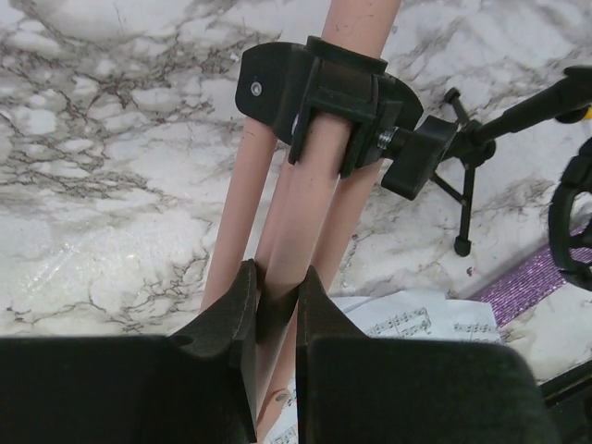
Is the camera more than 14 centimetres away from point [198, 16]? yes
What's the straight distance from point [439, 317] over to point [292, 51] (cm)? 29.1
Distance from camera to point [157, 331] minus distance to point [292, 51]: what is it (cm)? 18.3
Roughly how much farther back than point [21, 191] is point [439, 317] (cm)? 5.4
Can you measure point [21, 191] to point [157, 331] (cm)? 15.1
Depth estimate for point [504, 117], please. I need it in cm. 26.1
